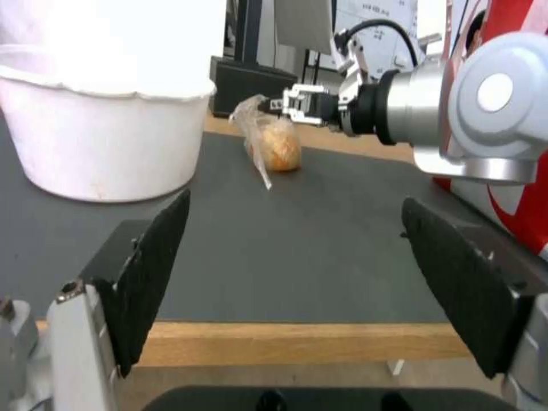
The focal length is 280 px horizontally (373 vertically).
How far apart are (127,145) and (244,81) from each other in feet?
1.406

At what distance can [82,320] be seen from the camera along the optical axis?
2.58 inches

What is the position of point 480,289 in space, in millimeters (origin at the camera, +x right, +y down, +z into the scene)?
(65, 19, 86)

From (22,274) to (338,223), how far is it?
298 mm

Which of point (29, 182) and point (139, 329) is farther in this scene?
point (29, 182)

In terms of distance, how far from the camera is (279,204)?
1.152 feet

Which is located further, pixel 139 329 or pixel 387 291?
pixel 387 291

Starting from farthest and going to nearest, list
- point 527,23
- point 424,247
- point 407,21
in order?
1. point 407,21
2. point 527,23
3. point 424,247

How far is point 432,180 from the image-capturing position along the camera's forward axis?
549 millimetres

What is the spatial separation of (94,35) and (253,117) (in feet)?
1.863

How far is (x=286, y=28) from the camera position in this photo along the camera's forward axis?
6.087ft

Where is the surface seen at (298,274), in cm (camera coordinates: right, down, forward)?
(2.2, 4.5, 25.2)

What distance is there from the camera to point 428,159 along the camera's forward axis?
309mm

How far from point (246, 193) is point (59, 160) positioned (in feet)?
0.635

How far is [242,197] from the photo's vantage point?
13.61 inches

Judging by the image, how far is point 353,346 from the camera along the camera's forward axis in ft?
0.720

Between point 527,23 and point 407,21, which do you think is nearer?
point 527,23

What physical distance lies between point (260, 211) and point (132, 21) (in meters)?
0.631

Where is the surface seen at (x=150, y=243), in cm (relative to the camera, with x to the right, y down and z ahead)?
(-4.2, 0.9, 9.3)

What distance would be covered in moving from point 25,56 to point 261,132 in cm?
28.3

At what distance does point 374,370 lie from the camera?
4.268ft

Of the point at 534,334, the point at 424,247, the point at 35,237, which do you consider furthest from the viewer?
the point at 35,237

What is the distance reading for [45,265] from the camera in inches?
7.99
